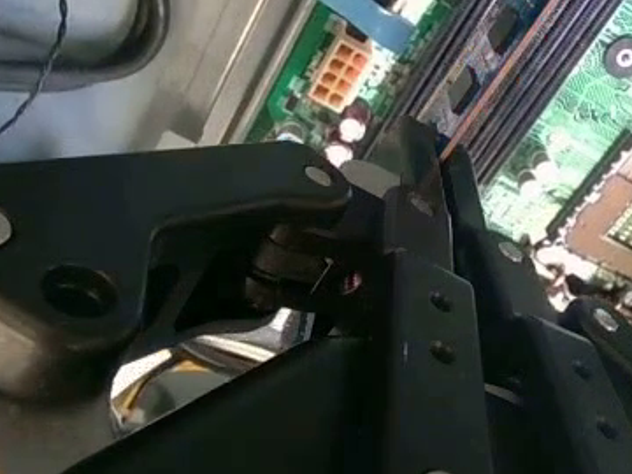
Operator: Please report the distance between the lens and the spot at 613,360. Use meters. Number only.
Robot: 0.104
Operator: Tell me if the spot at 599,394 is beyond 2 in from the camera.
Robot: Yep
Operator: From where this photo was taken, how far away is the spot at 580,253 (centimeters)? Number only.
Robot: 21.3
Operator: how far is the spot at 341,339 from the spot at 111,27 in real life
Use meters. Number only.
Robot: 0.147
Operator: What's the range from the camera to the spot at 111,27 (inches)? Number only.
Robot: 7.9
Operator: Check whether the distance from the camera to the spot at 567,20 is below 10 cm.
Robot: Nope
